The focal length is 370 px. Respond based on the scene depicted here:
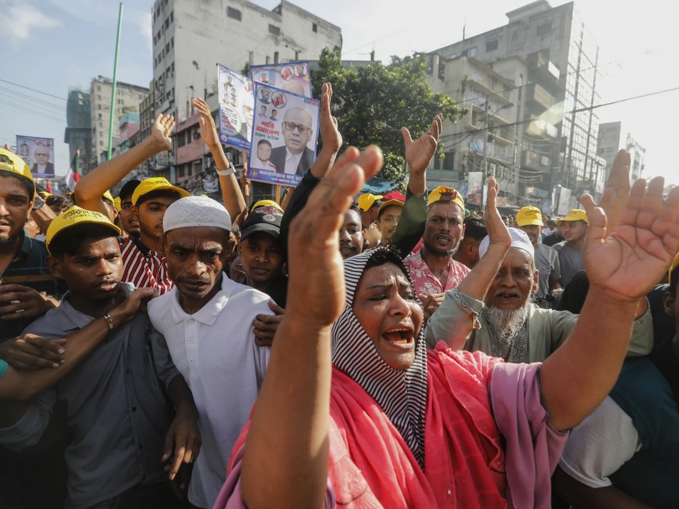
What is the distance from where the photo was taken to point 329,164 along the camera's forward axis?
2.72 meters

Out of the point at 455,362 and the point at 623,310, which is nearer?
the point at 623,310

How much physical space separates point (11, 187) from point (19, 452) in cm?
134

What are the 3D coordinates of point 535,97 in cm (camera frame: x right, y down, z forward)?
(2257, -1811, 4221)

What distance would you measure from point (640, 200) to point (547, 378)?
69 centimetres

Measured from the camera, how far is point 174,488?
5.30 ft

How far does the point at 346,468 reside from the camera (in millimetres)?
1067

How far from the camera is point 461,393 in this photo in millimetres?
1462

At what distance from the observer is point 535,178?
137 feet

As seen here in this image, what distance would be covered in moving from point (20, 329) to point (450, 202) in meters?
3.13

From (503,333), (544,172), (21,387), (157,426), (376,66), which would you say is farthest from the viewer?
(544,172)

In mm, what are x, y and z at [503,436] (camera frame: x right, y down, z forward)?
(632, 703, 1421)

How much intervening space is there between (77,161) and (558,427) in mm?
22438

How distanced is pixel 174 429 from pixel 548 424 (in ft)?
4.89

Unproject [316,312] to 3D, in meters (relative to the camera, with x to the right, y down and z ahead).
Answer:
(-0.05, 0.12, 0.79)

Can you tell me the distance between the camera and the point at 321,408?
85cm

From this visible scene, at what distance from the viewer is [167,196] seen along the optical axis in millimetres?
2903

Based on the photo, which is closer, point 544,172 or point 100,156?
point 544,172

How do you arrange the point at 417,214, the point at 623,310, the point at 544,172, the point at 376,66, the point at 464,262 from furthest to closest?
1. the point at 544,172
2. the point at 376,66
3. the point at 464,262
4. the point at 417,214
5. the point at 623,310

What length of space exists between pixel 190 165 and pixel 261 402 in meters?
37.8

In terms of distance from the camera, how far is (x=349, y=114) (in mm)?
15362

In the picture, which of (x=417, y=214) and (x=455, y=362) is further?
(x=417, y=214)

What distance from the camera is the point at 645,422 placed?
1.38 meters
